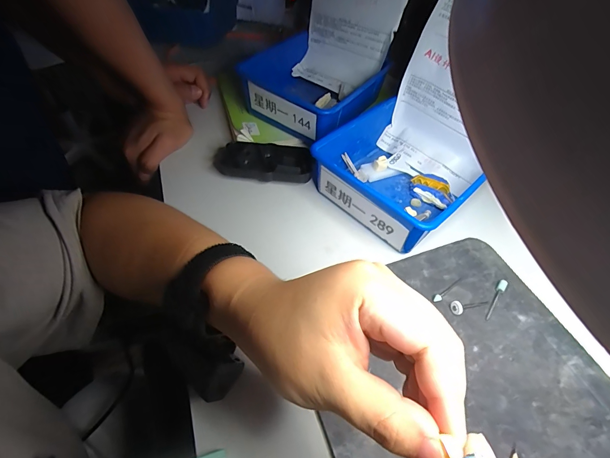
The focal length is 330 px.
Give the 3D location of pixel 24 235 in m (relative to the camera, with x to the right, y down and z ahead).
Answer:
(-0.221, 0.005, 0.257)

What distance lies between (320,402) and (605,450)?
0.839ft

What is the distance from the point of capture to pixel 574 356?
0.288m

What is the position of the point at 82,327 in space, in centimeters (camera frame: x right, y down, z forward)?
(-21.6, 9.6, 31.7)

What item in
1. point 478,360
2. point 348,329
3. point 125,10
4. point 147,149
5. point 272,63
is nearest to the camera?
point 348,329

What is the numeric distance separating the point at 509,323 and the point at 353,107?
0.296m

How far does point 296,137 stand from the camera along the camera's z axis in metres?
0.437

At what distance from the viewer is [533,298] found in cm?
32.1

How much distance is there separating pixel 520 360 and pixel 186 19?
671 mm

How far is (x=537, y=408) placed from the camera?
261 mm

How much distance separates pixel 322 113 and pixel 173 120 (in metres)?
0.192

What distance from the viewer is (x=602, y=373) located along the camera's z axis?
0.280m

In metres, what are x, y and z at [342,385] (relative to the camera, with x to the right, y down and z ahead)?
(0.017, 0.069, 0.143)

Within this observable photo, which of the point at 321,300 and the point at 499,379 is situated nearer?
the point at 321,300

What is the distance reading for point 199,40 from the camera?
60.8 centimetres

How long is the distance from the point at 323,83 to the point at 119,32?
267mm

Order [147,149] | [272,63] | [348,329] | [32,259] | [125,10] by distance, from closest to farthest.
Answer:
1. [348,329]
2. [32,259]
3. [125,10]
4. [147,149]
5. [272,63]

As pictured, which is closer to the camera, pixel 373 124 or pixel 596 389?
pixel 596 389

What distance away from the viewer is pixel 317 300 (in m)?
0.154

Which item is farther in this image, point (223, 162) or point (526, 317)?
point (223, 162)

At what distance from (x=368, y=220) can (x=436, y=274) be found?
0.288ft

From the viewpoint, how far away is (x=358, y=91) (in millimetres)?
408

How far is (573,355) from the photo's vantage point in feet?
0.948
